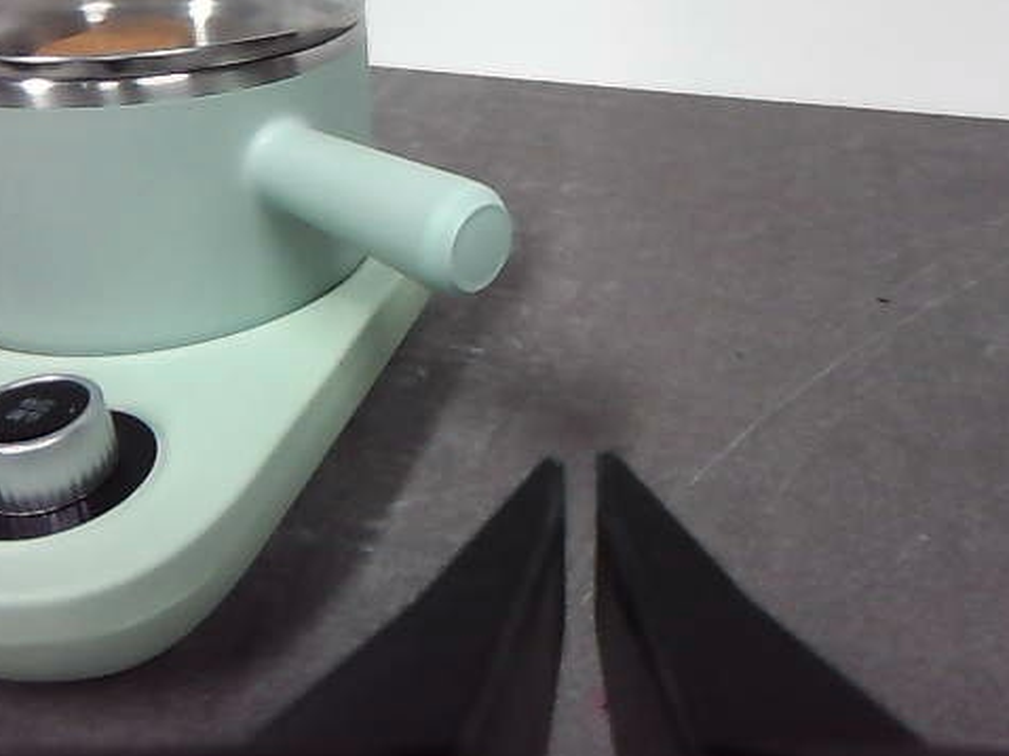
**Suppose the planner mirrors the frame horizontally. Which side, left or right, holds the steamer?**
right

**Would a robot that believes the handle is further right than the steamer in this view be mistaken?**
no

